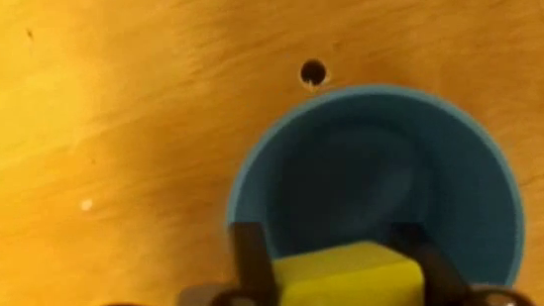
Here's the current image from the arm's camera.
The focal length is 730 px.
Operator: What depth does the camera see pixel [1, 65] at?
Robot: 29.6 centimetres
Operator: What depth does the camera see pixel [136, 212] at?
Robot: 29.4 centimetres
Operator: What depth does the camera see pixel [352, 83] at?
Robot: 28.3 centimetres
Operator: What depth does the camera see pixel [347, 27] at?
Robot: 28.3 centimetres
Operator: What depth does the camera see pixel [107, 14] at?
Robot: 29.1 centimetres
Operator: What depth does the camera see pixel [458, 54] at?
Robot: 28.0 centimetres
